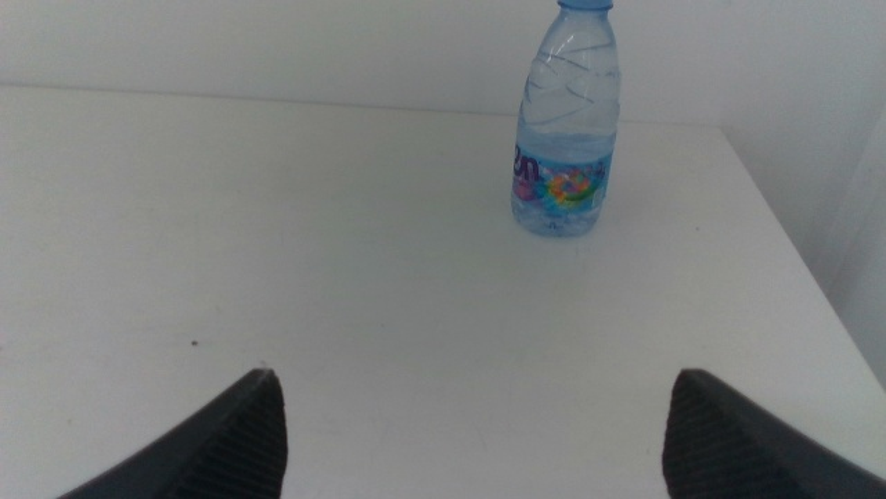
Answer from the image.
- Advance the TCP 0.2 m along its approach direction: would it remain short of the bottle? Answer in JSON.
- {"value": true}
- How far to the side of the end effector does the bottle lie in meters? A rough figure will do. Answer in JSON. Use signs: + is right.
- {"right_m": 0.07}
